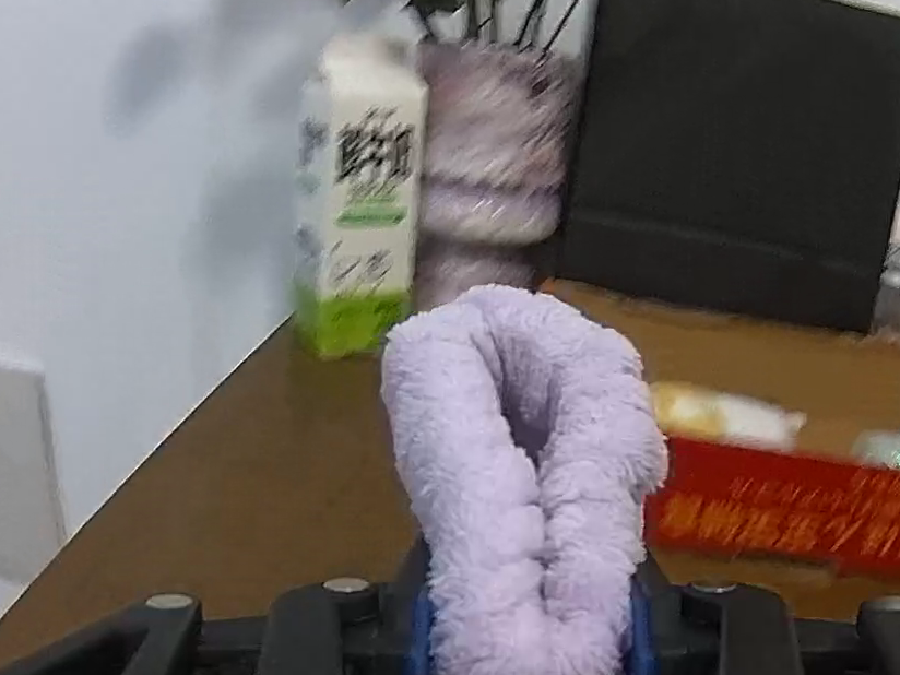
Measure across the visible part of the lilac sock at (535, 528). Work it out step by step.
True size ≈ 3.6 cm
Edges: (424, 545), (645, 513)
Size in pixels = √((645 − 424)² + (545 − 513)²) = 223 px
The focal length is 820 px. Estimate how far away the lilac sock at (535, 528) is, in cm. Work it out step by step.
Depth = focal length × true size / size in pixels = 820 × 3.6 / 223 = 13.2 cm
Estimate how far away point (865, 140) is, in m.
0.572
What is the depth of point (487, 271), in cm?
63.7
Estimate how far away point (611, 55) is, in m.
0.577
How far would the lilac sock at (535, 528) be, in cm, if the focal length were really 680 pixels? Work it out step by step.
Depth = focal length × true size / size in pixels = 680 × 3.6 / 223 = 11.0 cm
